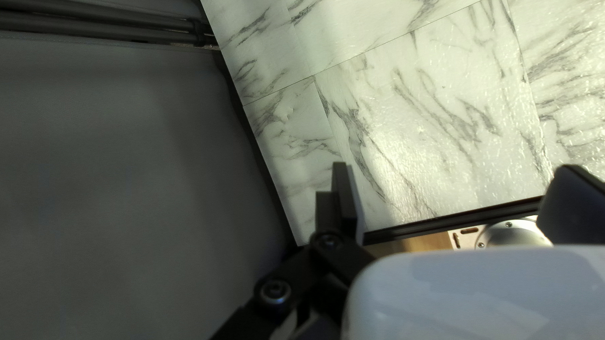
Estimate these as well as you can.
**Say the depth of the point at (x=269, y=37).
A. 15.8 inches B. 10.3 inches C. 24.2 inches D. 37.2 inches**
C

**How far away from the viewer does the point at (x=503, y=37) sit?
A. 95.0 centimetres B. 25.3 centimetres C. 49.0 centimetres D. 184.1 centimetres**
C

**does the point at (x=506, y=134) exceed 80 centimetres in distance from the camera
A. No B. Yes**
A

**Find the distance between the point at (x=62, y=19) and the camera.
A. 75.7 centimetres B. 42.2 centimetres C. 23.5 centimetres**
B

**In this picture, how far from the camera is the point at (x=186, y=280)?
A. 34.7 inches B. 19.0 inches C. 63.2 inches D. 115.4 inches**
B

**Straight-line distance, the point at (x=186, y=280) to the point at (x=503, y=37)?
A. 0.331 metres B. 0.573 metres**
B

